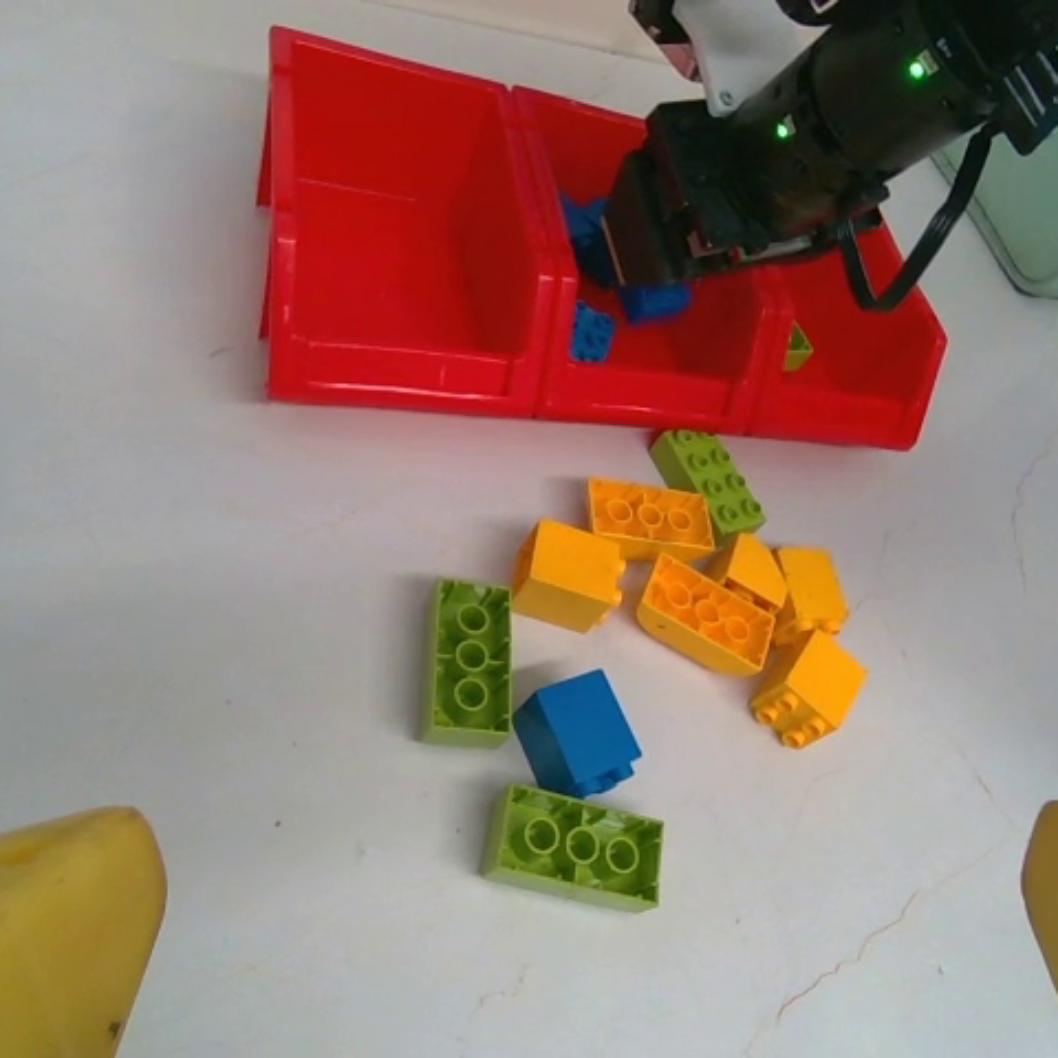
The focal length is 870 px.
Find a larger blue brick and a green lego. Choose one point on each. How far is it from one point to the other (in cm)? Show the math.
Larger blue brick: pixel (571, 728), depth ≈ 32.9 cm
Green lego: pixel (563, 847), depth ≈ 31.4 cm
Difference across the image ≈ 4.0 cm
Depth difference = 32.9 - 31.4 = 1.5 cm
Total distance = √(difference across the image² + depth difference²) = √(4.0² + 1.5²) = 4.3 cm
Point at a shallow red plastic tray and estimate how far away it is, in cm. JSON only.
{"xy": [426, 285], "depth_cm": 46.0}
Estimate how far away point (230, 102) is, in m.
0.478
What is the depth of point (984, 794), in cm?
43.1
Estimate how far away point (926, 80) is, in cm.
26.5
